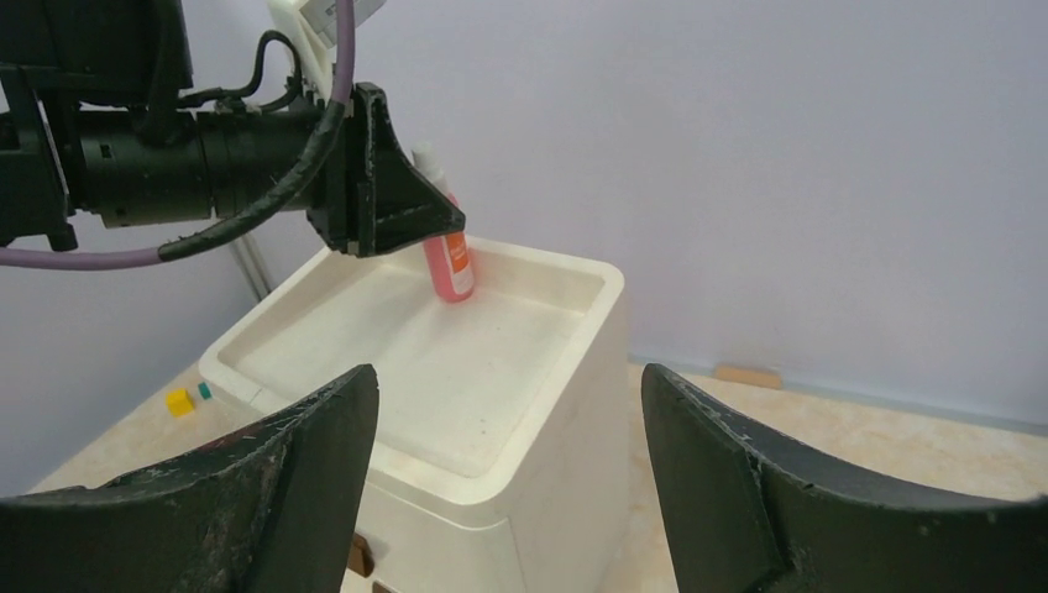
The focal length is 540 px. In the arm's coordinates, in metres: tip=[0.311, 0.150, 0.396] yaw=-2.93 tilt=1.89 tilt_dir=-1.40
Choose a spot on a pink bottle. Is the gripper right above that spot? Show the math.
Pink bottle: at (445, 247)
Going straight down, the gripper lands: below the picture
Error right in the picture: about -0.061 m
Error up in the picture: about 0.237 m
Picture right, in the arm's axes = (cos(yaw), sin(yaw)) = (cos(-2.93), sin(-2.93)) = (-0.978, -0.210)
Picture up, in the arm's axes = (-sin(yaw), cos(yaw)) = (0.210, -0.978)
Move = error right * picture right + error up * picture up = -0.061 * (-0.978, -0.210) + 0.237 * (0.210, -0.978) = (0.109, -0.219) m
Goal = tip + move = (0.311, 0.150) + (0.109, -0.219) = (0.420, -0.069) m
Length of the move = sqrt(0.109^2 + (-0.219)^2) = 0.245 m
Lined up (within 0.02 m)? 0.245 >= 0.02, so no
